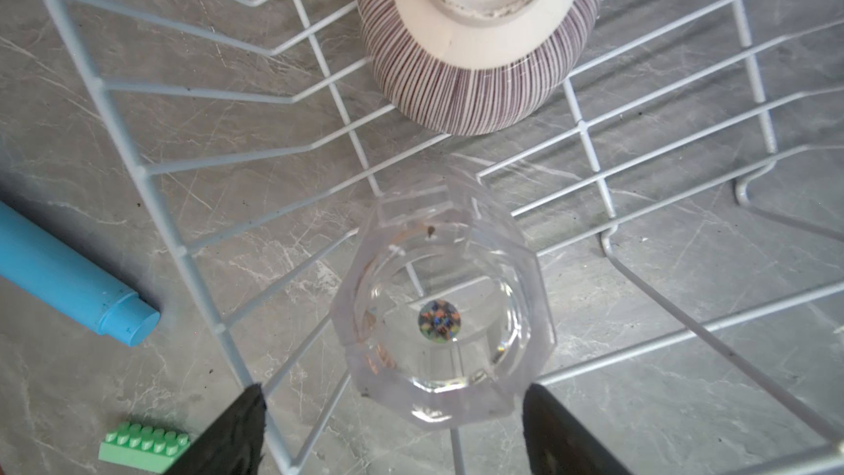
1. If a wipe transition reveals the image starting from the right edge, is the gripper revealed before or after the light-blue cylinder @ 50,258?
Before.
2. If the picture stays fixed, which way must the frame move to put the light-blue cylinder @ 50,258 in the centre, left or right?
Left.
